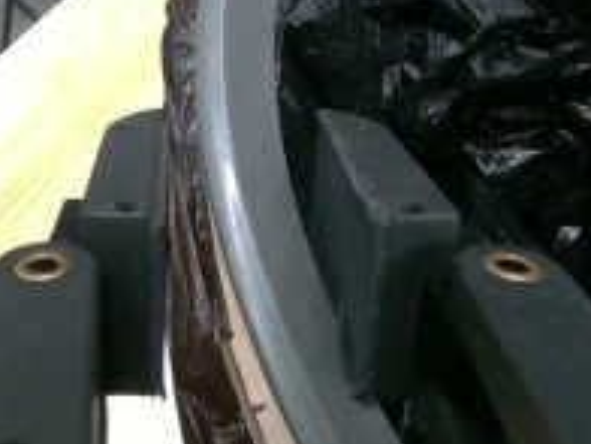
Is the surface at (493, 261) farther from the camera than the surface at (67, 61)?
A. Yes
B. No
B.
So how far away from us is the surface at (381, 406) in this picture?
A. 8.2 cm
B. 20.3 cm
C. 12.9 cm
A.
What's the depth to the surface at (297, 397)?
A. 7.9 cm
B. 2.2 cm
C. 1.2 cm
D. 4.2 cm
A.
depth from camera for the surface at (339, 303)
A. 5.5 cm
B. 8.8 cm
B.
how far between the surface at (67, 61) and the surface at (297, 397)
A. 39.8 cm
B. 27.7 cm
A.
